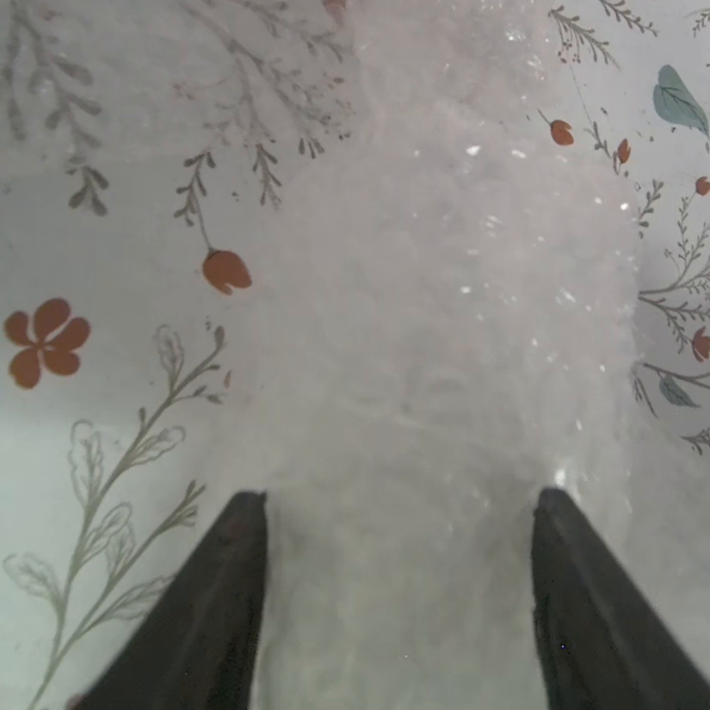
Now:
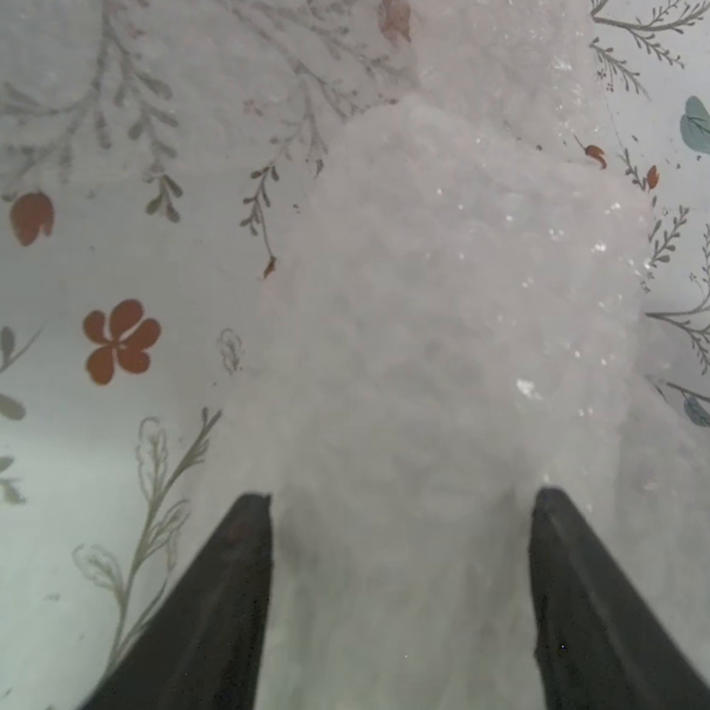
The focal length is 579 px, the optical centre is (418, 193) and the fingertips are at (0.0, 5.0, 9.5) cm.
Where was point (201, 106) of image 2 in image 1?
[125, 91]
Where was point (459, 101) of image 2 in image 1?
[402, 77]
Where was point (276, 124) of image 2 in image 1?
[210, 108]
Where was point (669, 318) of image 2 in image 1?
[642, 297]
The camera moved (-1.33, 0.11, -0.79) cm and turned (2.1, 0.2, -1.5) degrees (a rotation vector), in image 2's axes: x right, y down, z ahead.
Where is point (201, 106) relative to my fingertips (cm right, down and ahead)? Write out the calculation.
In image 1: (125, 91)
Lens distortion: small
With the camera's turn undone = (125, 91) rotated by (-2.1, -0.2, 1.5) degrees = (127, 105)
Disparity in x = 127 - 201 = -74 px
Pixels from centre = 127 - 418 = -291 px
Depth = (focal length * move right - pixels from centre * move ahead) / disparity = (579 * (-1.33) - (-291) * (-0.79)) / (-74) = (-770.07 - 229.89) / (-74) = -999.96 / (-74) = 13.5 cm
Right of the camera = (x - centre x) * depth / focal length = (201 - 418) * 13.5 / 579 = -5.1 cm
Down from the camera = (y - centre y) * depth / focal length = (106 - 193) * 13.5 / 579 = -2.0 cm
From the fingertips = (right, down, depth) - fingertips = (-5.1, -2.0, 13.5) - (0.0, 5.0, 9.5) = (-5.1, -7.0, 4.0) cm
Between the fingers? no
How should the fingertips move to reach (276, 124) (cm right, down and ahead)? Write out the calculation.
In image 1: (210, 108)
Lens distortion: small
With the camera's turn undone = (210, 108) rotated by (-2.1, -0.2, 1.5) degrees = (211, 124)
Disparity in x = 211 - 276 = -65 px
Pixels from centre = 211 - 418 = -207 px
Depth = (focal length * move right - pixels from centre * move ahead) / disparity = (579 * (-1.33) - (-207) * (-0.79)) / (-65) = (-770.07 - 163.53) / (-65) = -933.6 / (-65) = 14.4 cm
Right of the camera = (x - centre x) * depth / focal length = (276 - 418) * 14.4 / 579 = -3.5 cm
Down from the camera = (y - centre y) * depth / focal length = (124 - 193) * 14.4 / 579 = -1.7 cm
From the fingertips = (right, down, depth) - fingertips = (-3.5, -1.7, 14.4) - (0.0, 5.0, 9.5) = (-3.5, -6.7, 4.9) cm
Between the fingers? no
